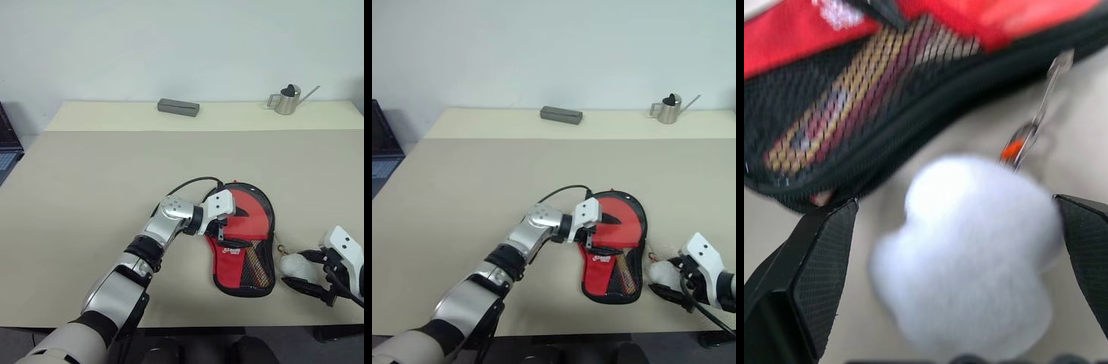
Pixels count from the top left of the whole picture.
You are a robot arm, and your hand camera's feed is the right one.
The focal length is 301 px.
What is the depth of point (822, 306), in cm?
7.0
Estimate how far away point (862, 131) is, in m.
0.11
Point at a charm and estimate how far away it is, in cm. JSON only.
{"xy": [969, 251], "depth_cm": 8.3}
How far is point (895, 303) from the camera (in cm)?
8.7
